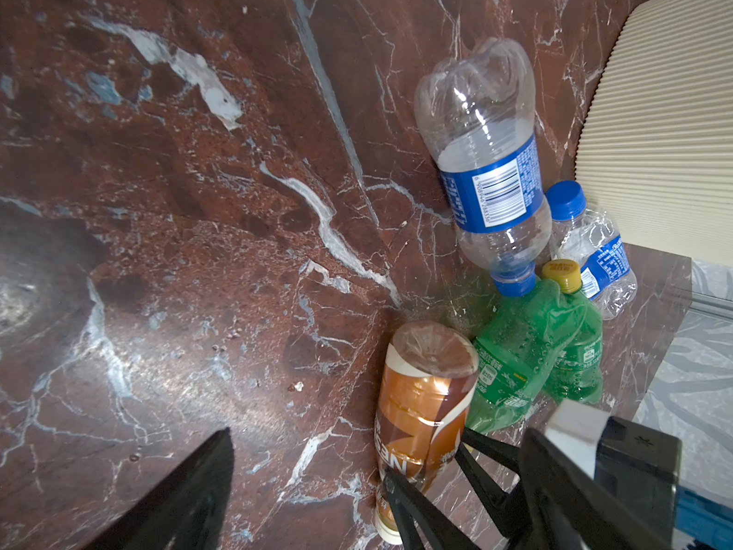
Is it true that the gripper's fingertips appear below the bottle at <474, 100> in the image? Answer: Yes.
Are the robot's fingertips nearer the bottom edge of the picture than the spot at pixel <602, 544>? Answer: No.
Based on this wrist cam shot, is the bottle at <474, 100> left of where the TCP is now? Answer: No.
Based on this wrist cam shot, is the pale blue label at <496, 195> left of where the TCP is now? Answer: No.
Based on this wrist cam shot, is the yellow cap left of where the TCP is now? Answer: No.
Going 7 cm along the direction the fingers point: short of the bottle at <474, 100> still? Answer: Yes.
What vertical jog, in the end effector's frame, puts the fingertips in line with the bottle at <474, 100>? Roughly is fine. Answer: 9 cm up.
